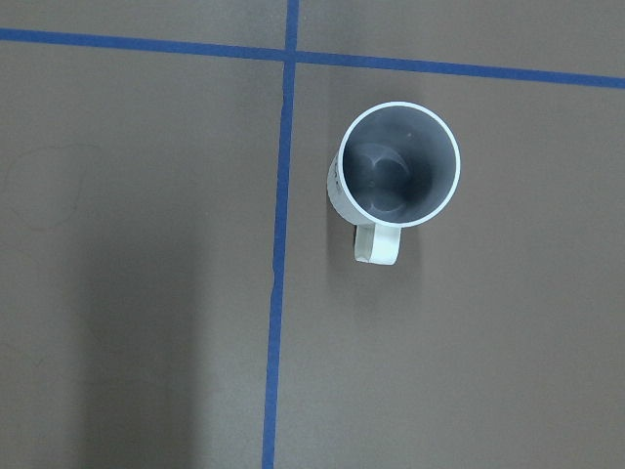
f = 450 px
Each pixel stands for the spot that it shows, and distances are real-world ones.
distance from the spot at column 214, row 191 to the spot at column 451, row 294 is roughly 222 mm
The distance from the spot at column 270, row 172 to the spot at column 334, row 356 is 166 mm.
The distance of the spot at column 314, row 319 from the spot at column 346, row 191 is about 136 mm.
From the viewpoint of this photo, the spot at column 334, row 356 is 384 mm away.
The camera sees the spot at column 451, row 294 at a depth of 393 mm.
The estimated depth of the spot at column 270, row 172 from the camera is 385 mm.
